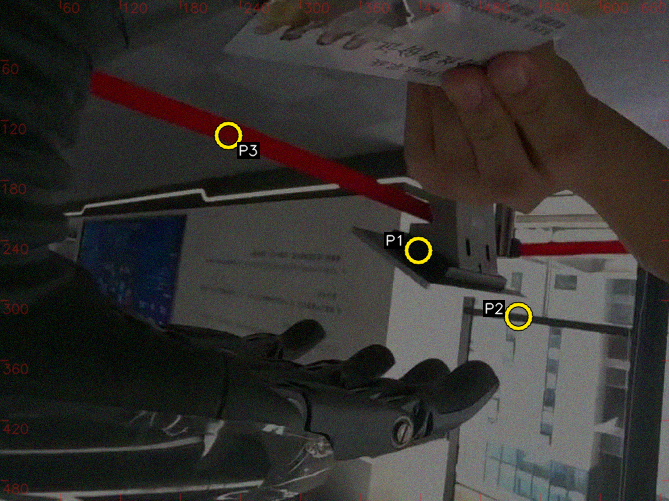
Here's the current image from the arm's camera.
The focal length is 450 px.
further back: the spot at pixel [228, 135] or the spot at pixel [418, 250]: the spot at pixel [418, 250]
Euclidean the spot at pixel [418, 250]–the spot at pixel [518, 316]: 2.9 m
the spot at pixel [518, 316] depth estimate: 3.7 m
